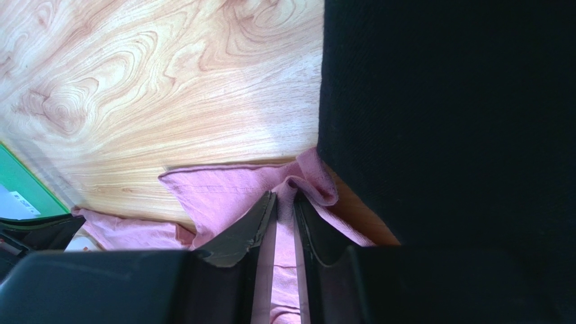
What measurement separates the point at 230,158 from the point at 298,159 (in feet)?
0.186

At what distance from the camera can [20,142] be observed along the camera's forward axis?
0.425 metres

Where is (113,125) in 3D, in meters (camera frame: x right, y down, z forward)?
(-0.151, -0.032, 0.254)

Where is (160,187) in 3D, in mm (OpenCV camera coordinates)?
(-122, 26, 285)

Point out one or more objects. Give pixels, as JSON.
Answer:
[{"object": "black t-shirt", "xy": [446, 101]}]

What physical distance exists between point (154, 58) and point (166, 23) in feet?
0.096

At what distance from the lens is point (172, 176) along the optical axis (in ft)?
0.821

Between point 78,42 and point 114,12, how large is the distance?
5.8 cm

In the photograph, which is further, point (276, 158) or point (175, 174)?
point (175, 174)

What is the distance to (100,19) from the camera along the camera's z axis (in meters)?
0.180

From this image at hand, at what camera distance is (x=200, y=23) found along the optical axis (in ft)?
0.479

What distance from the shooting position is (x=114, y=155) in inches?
11.44

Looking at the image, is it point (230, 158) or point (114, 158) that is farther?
point (114, 158)

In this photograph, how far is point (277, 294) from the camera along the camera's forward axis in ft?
0.926

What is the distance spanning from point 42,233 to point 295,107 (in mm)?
492

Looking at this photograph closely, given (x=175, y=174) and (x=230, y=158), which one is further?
(x=175, y=174)

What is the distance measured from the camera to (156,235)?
0.361 m

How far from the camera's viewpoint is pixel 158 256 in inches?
1.32
